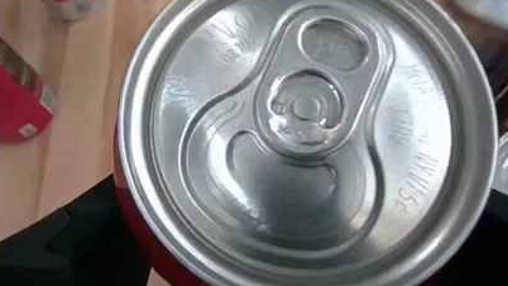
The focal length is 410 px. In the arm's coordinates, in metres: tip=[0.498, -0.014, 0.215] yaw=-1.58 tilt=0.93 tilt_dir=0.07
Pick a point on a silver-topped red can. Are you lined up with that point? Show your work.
Silver-topped red can: pixel (305, 147)
Spot straight below the gripper: (292, 176)
Gap right in the image ≈ 0.003 m
Gap up in the image ≈ -0.015 m (as if seen from straight overhead; perspective puts the point's pixel above the landing spot)
Image right, in the arm's axes = (cos(yaw), sin(yaw)) = (cos(-1.58), sin(-1.58)) = (-0.009, -1.000)
Image up, in the arm's axes = (-sin(yaw), cos(yaw)) = (1.000, -0.009)
Move = gap right × image right + gap up × image up = 0.003 × (-0.009, -1.000) + (-0.015) × (1.000, -0.009) = (-0.015, -0.003) m
Target = tip + move = (0.498, -0.014) + (-0.015, -0.003) = (0.483, -0.017) m
Length of the move = √((-0.015)² + (-0.003)²) = 0.015 m
Lined up (within 0.02 m)? 0.015 < 0.02, so yes
